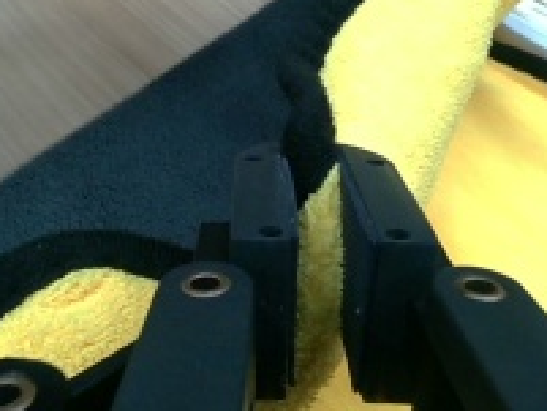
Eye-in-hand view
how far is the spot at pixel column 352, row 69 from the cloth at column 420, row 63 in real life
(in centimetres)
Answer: About 2 cm.
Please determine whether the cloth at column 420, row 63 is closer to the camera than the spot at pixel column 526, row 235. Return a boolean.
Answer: True
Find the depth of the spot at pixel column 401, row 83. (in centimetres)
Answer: About 15 cm.
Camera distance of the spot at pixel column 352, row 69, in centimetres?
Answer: About 15 cm.
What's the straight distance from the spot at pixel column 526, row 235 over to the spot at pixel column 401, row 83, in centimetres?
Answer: About 9 cm.
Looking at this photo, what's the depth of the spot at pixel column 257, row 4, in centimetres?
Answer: About 29 cm.
